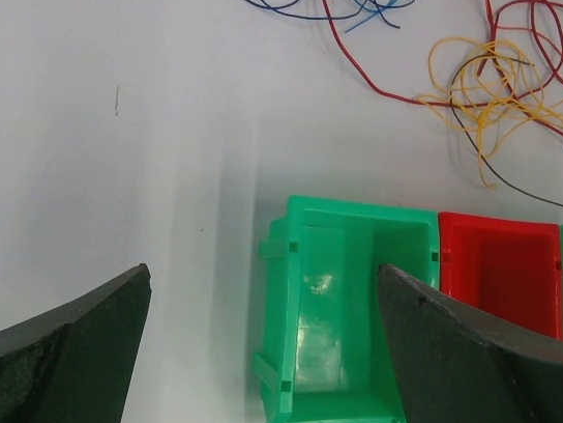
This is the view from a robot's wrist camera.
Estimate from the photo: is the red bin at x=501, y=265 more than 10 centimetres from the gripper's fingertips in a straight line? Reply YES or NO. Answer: YES
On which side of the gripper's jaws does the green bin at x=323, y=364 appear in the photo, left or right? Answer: right
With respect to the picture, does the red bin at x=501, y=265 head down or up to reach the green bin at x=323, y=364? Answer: down
